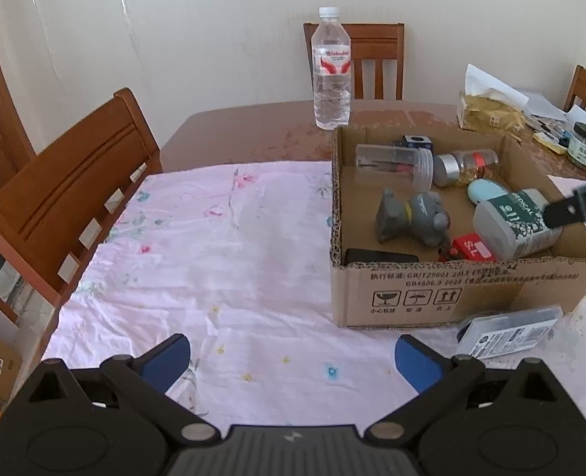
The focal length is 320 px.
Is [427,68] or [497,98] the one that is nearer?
[497,98]

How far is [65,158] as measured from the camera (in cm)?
41.8

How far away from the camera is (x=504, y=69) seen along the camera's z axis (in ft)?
3.510

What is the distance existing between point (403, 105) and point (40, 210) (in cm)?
71.2

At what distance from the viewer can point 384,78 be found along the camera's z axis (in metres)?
1.156

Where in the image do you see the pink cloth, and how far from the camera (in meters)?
[210,251], 0.340 meters

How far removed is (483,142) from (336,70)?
257mm

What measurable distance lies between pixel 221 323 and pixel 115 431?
22.4 centimetres

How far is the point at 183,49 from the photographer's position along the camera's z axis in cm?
114.6

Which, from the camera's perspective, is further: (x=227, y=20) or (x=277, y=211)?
(x=227, y=20)

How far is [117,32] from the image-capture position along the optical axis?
106.3 centimetres

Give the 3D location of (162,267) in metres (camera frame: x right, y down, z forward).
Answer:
(-0.142, 0.031, 0.328)

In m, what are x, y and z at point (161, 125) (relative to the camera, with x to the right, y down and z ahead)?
(-0.628, -0.551, 1.390)

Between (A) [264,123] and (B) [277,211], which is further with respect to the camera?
(A) [264,123]

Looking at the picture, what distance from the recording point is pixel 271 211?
38.2cm

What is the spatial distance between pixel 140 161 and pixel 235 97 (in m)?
0.866

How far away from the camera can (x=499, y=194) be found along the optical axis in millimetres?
321

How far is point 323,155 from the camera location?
0.483 metres
